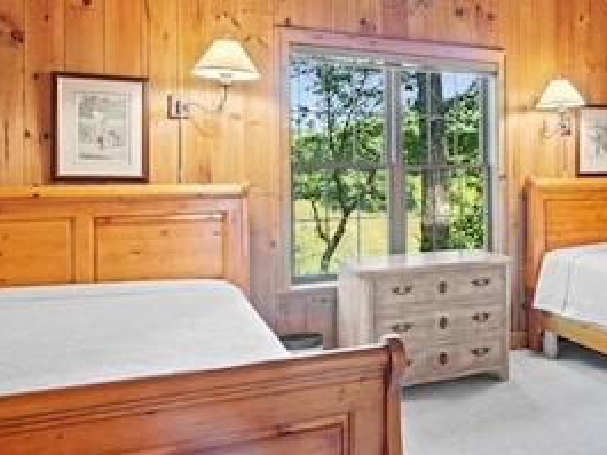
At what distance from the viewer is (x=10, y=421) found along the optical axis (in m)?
1.19

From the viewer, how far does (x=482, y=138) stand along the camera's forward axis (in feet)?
13.0

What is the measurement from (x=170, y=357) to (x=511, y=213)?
112 inches

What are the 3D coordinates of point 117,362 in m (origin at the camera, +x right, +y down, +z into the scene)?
(-0.44, 0.34, 1.72)

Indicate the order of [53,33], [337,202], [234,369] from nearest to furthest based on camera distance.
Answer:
[234,369]
[53,33]
[337,202]

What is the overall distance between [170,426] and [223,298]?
138cm

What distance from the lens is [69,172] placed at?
10.6ft

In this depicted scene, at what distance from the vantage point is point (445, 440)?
275 centimetres

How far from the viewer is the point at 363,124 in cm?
381

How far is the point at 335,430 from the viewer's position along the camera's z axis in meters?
1.32

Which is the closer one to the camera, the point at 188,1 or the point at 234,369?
the point at 234,369

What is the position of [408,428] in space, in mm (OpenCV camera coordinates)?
(524, 943, 2891)

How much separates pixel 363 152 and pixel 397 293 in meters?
1.02

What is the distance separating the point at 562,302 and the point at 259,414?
9.32 ft

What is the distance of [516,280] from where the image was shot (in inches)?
156

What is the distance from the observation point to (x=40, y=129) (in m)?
3.24

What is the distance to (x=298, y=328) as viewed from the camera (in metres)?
3.65

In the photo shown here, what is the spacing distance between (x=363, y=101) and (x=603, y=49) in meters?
1.91

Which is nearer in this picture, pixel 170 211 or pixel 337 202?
pixel 170 211

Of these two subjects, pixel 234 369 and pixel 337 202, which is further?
pixel 337 202

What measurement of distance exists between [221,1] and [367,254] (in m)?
1.72

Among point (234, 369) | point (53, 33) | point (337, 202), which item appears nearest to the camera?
point (234, 369)

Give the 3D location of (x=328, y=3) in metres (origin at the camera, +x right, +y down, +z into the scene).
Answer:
(0.17, -1.34, 3.55)
